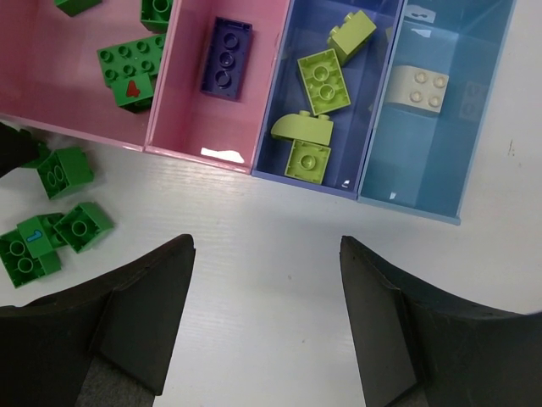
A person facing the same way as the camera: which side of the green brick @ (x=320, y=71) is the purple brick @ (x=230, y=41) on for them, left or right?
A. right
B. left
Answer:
B. left
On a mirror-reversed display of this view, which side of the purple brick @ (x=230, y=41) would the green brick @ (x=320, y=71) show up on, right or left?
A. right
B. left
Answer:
B. left
